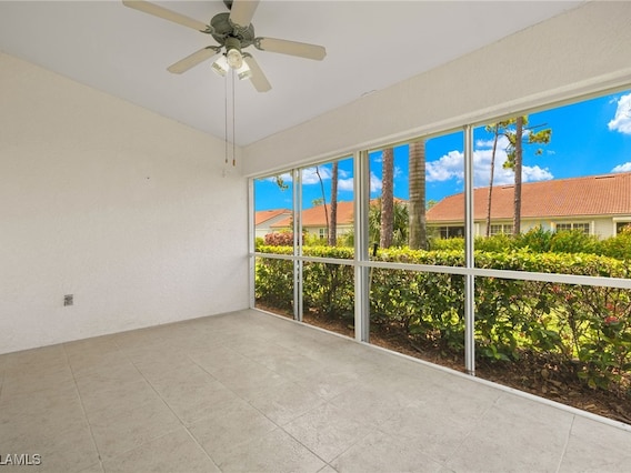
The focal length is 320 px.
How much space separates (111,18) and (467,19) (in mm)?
2684

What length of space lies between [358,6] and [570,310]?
8.73ft

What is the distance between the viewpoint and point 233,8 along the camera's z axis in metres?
1.76

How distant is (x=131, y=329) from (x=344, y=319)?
2.70 meters

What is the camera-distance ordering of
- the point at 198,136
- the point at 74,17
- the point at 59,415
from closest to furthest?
the point at 59,415 < the point at 74,17 < the point at 198,136

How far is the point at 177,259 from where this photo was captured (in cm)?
447

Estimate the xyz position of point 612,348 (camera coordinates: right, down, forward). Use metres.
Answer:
(2.05, 0.77, 2.19)

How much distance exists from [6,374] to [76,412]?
121 cm

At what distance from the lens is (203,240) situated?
15.5ft

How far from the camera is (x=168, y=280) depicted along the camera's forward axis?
4.41 m

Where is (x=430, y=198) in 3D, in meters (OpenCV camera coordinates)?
(1.11, -0.37, 3.09)

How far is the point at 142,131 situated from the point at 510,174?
420 cm

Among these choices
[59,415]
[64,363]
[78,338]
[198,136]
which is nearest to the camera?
[59,415]

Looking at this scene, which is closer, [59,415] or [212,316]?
[59,415]

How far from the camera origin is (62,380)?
273 cm

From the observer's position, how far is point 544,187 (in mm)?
2387

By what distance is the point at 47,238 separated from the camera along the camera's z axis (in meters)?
3.56

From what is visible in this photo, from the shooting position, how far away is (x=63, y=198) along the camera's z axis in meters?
3.66

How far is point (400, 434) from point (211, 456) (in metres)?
1.10

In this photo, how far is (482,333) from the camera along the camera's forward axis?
275 centimetres

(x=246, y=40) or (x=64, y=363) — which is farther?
(x=64, y=363)

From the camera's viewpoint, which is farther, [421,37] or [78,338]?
[78,338]

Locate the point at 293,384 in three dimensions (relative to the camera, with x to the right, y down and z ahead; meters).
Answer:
(-0.17, 1.19, 2.59)
